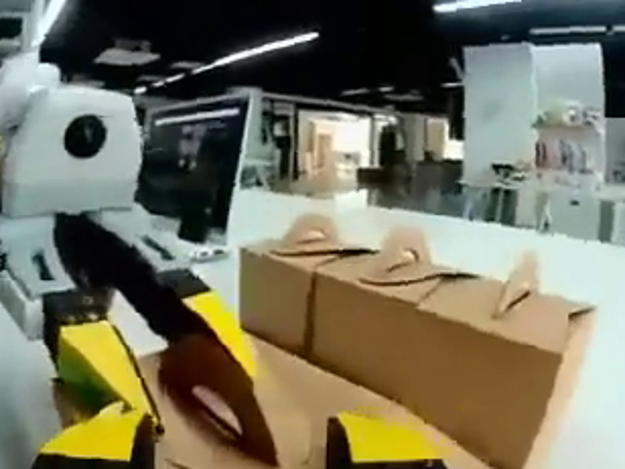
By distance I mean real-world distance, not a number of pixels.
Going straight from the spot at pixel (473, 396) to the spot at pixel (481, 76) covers 511.3 cm.
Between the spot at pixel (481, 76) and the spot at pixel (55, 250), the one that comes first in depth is the spot at pixel (55, 250).
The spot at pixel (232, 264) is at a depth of 62.0 cm.
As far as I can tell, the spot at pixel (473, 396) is 21.7 cm from the camera.
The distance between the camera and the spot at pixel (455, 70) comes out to 493.2 cm.
